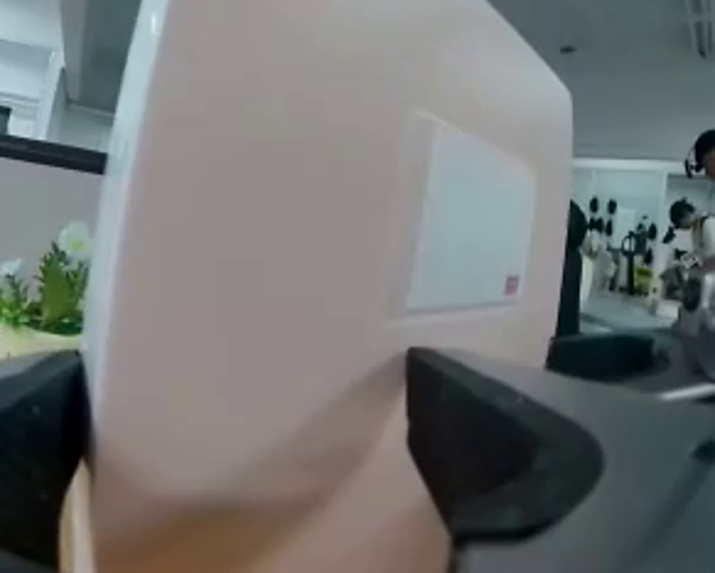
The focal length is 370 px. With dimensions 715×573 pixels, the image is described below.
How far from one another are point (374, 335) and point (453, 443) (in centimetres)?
3.3

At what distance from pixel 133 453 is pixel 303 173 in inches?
2.88

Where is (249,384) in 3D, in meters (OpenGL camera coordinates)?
(-0.024, -0.023, -0.085)

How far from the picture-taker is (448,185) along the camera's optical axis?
0.109m

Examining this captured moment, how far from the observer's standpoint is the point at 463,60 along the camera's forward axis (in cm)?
10.3

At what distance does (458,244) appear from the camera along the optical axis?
0.389ft

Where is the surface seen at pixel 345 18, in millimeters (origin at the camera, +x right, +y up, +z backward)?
(0, 63, -74)

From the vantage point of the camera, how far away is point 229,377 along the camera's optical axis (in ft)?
0.266

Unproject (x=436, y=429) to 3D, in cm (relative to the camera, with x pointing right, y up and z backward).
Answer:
(2.0, -3.6, -9.8)

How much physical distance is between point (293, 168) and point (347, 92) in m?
0.024

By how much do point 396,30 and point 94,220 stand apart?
47.6 centimetres

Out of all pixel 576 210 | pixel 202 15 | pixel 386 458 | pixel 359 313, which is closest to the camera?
pixel 202 15

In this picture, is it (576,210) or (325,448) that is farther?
(576,210)

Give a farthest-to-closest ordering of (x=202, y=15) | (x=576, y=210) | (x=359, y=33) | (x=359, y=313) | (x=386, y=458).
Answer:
(x=576, y=210)
(x=386, y=458)
(x=359, y=313)
(x=359, y=33)
(x=202, y=15)

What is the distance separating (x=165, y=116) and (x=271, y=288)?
1.69 inches

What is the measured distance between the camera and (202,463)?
0.275 ft

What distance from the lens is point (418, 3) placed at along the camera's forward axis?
0.087 meters

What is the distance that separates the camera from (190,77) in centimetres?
5.7

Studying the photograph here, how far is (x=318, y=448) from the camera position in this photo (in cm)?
10.5

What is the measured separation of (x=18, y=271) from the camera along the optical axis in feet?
0.904

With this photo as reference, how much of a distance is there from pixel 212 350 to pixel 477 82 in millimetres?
110

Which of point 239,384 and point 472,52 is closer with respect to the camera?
point 239,384

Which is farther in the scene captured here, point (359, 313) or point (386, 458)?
point (386, 458)
